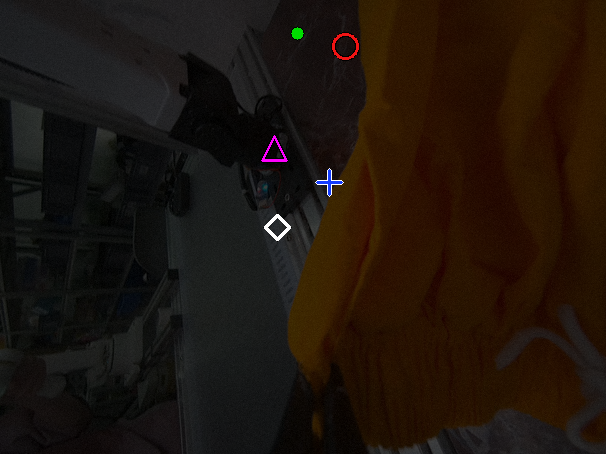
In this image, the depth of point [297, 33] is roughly forty centimetres.
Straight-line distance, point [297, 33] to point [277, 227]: twenty-eight centimetres.
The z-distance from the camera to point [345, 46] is thirty-one centimetres.
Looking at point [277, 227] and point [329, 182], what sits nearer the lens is point [329, 182].
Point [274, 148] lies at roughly thirty-six centimetres from the camera.
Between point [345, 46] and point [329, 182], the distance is sixteen centimetres.
